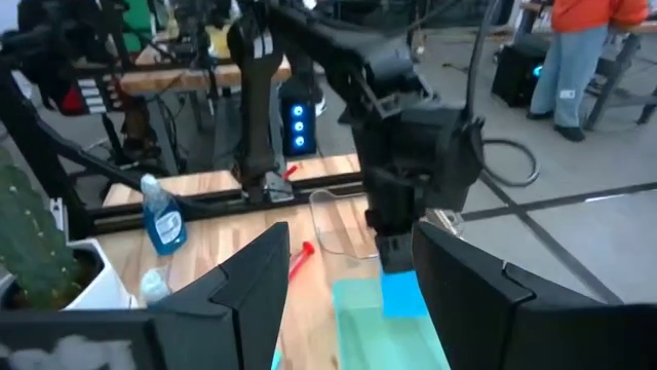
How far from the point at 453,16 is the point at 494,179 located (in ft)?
11.231

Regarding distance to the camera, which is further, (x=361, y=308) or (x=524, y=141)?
(x=524, y=141)

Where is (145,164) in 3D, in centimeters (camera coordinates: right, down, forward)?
(-113.4, -10.6, 207.4)

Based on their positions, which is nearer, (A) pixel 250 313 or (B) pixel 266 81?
(A) pixel 250 313

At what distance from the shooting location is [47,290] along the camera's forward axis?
0.425 m

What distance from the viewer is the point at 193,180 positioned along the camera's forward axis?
0.858 meters

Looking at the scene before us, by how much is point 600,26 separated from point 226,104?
115.82 inches

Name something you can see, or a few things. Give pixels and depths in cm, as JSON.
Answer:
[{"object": "person", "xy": [580, 51], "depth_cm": 247.6}]

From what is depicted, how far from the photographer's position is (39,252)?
40.3 cm

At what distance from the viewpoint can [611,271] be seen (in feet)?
5.473

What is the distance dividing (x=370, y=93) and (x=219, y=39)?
1744mm

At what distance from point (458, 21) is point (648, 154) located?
10.098 feet

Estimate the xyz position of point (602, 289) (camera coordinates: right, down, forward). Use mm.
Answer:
(1323, 516, 1585)

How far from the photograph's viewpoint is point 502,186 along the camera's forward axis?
88.51 inches

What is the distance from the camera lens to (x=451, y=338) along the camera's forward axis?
8.3 centimetres

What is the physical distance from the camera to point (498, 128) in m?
2.896

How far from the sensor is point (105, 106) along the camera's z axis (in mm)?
1607

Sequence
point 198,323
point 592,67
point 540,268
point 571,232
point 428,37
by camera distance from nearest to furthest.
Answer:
point 198,323 < point 540,268 < point 571,232 < point 592,67 < point 428,37
